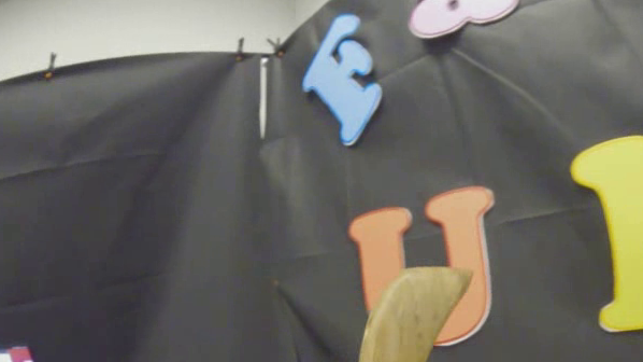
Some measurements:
In this picture, how far from the camera is the wooden spoon at (398, 346), in centimeters? Return JSON. -> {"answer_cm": 8.8}
Now determine: the spot at (389, 58) or the spot at (224, 40), which is farther from the camera? Return JSON. -> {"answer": "spot at (224, 40)"}
Estimate the distance between the camera and the spot at (190, 205). [centimeters] Return JSON. -> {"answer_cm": 99.7}
